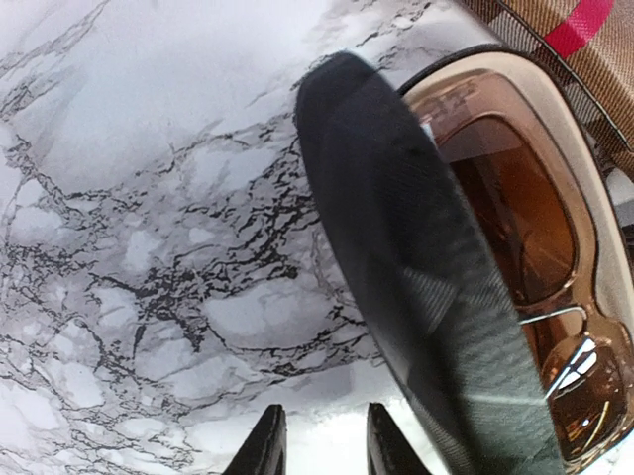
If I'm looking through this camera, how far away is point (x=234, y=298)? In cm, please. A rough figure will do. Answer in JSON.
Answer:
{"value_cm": 10}
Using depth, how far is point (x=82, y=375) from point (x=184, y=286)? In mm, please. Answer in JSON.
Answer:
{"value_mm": 66}
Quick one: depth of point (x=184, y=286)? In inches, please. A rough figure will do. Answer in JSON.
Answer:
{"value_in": 4}
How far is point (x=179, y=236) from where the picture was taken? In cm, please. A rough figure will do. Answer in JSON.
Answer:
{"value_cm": 10}
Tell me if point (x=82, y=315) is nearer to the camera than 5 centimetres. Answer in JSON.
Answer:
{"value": false}
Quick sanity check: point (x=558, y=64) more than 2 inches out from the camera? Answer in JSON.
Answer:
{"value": true}
